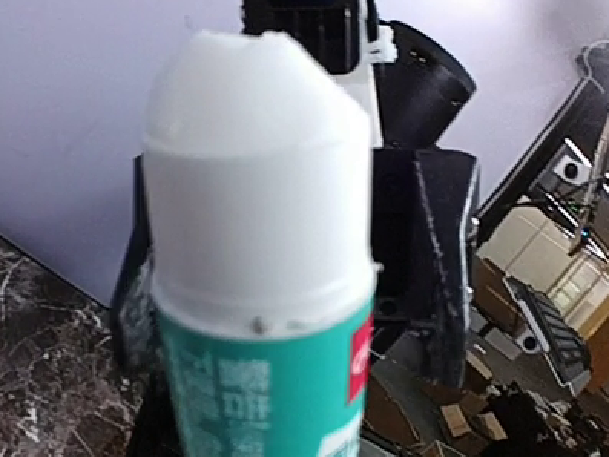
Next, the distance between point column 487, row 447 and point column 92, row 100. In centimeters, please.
roughly 333.7 centimeters
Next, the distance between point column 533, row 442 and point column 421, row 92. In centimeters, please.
roughly 346.1 centimeters
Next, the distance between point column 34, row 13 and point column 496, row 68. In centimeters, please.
roughly 66.3 centimeters
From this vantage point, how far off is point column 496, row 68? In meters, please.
Around 0.706 meters.
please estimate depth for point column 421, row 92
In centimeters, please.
The camera is 23.7 centimeters from point column 421, row 92.
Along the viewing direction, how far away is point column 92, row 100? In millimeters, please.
Its depth is about 684 millimeters.
